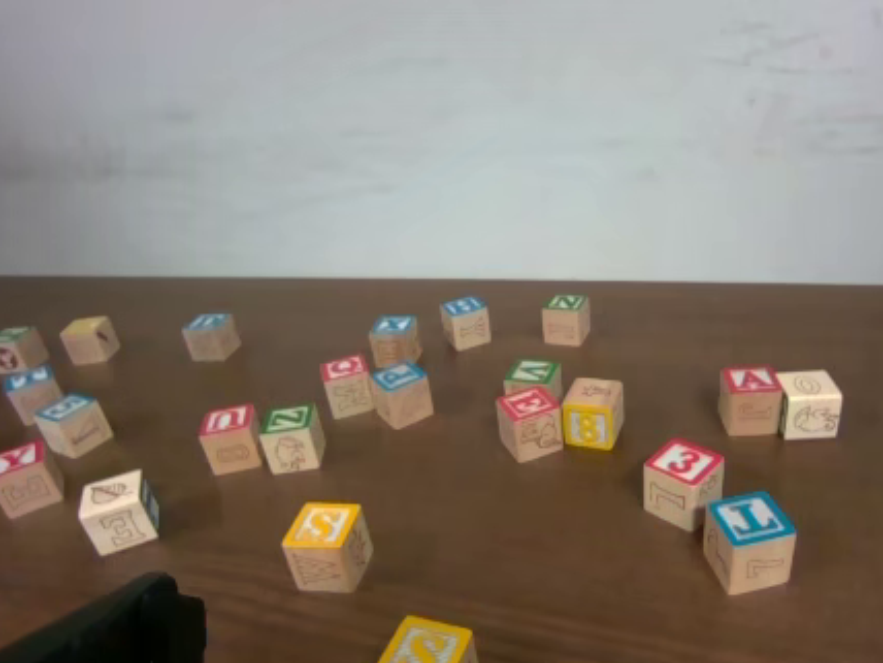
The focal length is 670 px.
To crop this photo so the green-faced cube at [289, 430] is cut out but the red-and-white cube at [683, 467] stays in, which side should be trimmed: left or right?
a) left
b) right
a)
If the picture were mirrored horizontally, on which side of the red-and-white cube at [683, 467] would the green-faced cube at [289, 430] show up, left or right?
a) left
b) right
b)
